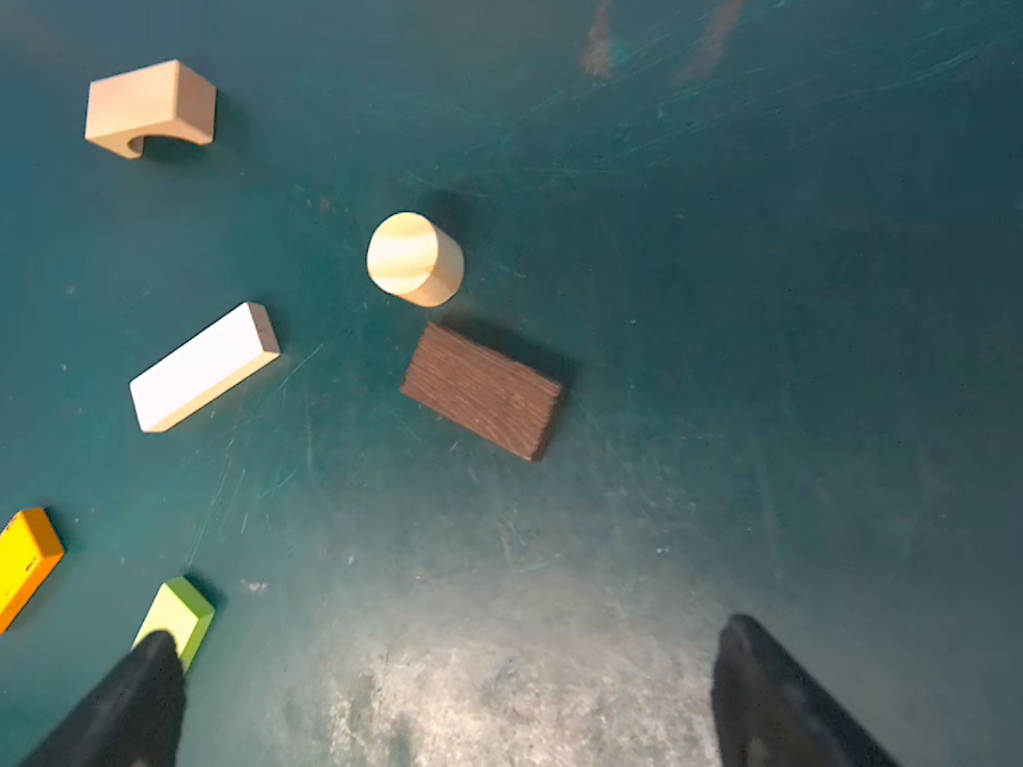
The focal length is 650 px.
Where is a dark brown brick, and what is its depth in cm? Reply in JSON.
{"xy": [484, 392], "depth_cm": 24.6}
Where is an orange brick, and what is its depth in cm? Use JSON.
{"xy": [11, 574], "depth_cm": 32.6}
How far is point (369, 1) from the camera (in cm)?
31.7
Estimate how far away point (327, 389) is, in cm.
29.0
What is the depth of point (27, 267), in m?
0.381
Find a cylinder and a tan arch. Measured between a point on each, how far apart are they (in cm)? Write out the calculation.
Cylinder: pixel (414, 257), depth ~ 24.9 cm
Tan arch: pixel (150, 106), depth ~ 31.8 cm
Difference across the image ~ 15.1 cm
Depth difference = 31.8 - 24.9 = 6.9 cm
Distance = sqrt(difference across the image**2 + depth difference**2) = sqrt(15.1**2 + 6.9**2) = 16.6 cm
